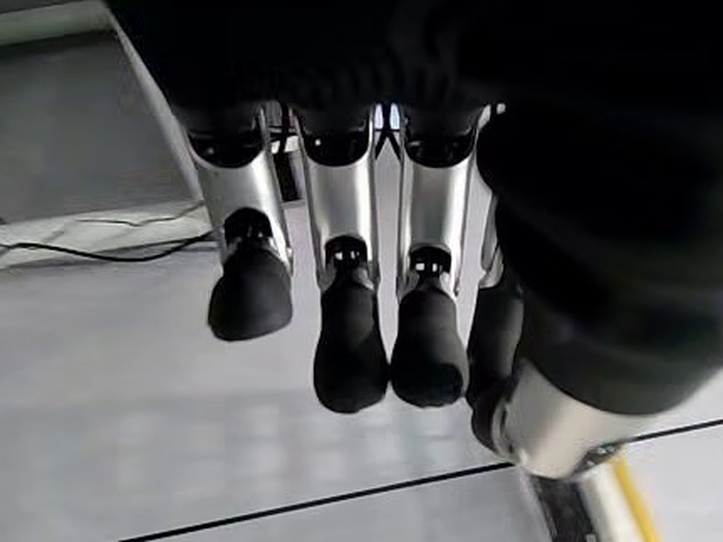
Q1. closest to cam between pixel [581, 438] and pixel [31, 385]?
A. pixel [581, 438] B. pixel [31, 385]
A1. A. pixel [581, 438]

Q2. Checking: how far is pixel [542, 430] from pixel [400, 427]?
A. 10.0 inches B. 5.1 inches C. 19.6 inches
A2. C. 19.6 inches

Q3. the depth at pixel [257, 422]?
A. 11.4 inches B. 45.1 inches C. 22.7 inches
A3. C. 22.7 inches

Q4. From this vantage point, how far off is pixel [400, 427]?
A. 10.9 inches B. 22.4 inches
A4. B. 22.4 inches

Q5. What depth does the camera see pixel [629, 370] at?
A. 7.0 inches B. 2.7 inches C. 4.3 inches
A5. B. 2.7 inches

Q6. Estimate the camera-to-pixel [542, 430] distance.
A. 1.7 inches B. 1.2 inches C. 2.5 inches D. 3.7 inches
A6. D. 3.7 inches

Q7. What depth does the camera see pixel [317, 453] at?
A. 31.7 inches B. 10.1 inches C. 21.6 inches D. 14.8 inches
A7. C. 21.6 inches

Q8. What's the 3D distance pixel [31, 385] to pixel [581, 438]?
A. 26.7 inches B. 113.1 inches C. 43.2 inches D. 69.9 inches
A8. A. 26.7 inches

